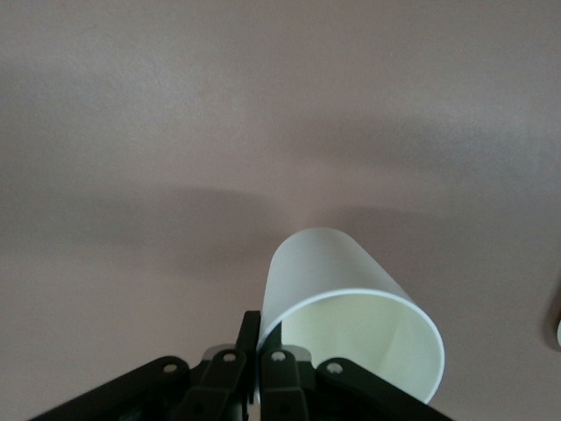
Operator: How far does the surface at (140, 239) lie from the point of view of this shot? Round it.
Robot: 11 inches.
Operator: Are the camera and the surface at (532, 231) separated by more than 5 inches?
Robot: Yep.
Operator: What is the depth value of the surface at (106, 226)? Round it.
Robot: 11 inches.
Operator: Please determine how far apart the surface at (332, 198) and the surface at (532, 231) are. Round it.
Robot: 7 inches.
Operator: What's the distance from my viewpoint to the surface at (503, 372)? Round it.
Robot: 13 inches.
